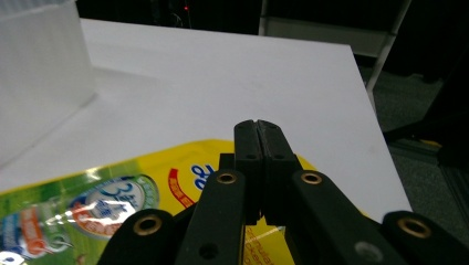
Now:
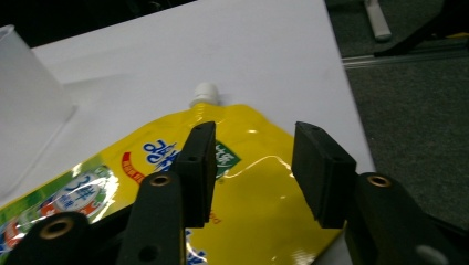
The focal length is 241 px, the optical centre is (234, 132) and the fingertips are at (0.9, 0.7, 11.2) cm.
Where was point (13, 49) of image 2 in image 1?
[67, 14]
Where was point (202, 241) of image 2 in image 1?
out of view
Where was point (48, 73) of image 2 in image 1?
[85, 49]
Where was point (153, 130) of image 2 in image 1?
[200, 152]
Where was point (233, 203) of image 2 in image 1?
out of view
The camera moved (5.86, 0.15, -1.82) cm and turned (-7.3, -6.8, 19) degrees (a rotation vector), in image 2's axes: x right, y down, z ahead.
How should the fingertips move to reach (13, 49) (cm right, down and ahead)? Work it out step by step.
Match in image 1: (67, 14)
Lens distortion: small
With the camera's turn undone = (67, 14) rotated by (7.3, 6.8, -19) degrees = (66, 42)
Parallax in x = 66 - 13 = 53 px
Pixels from centre = 66 - 234 = -168 px
Depth = (focal length * move right - pixels from centre * move ahead) / parallax = (241 * 5.86 - (-168) * (-1.82)) / 53 = (1412.26 - 305.76) / 53 = 1106.5 / 53 = 20.9 cm
Right of the camera = (x - centre x) * depth / focal length = (13 - 234) * 20.9 / 241 = -19.2 cm
Down from the camera = (y - centre y) * depth / focal length = (49 - 132) * 20.9 / 241 = -7.2 cm
From the fingertips = (right, down, depth) - fingertips = (-19.2, -7.2, 20.9) - (0.9, 0.7, 11.2) = (-20.1, -7.9, 9.7) cm
If I closed now, would that point be between the fingertips? no
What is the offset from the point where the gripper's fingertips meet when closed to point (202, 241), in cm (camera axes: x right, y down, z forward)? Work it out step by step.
Match in image 1: out of view, so can't triangulate
Depth: about 12.0 cm
Right of the camera = (x - centre x) * depth / focal length = (202 - 234) * 12.0 / 241 = -1.6 cm
Down from the camera = (y - centre y) * depth / focal length = (241 - 132) * 12.0 / 241 = 5.4 cm
From the fingertips = (right, down, depth) - fingertips = (-1.6, 5.4, 12.0) - (0.9, 0.7, 11.2) = (-2.5, 4.7, 0.8) cm
If I closed now, would that point be between the fingertips? no
